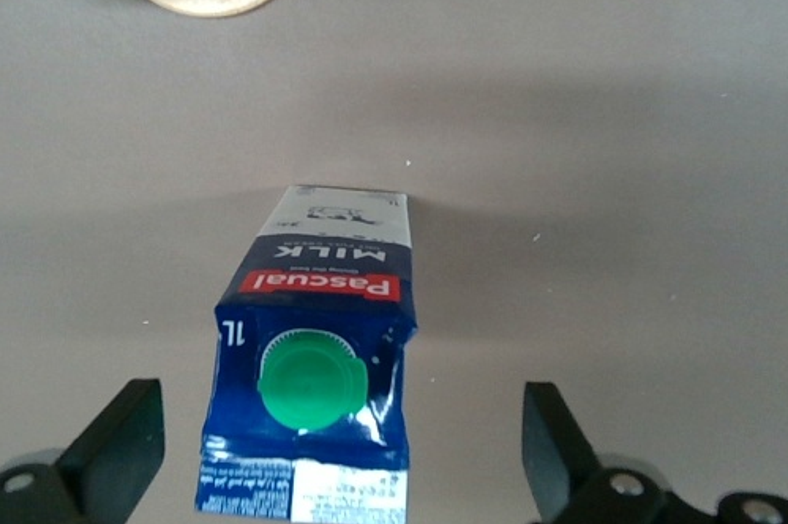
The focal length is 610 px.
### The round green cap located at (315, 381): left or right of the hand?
Left

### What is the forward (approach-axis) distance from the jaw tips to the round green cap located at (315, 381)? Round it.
3 centimeters

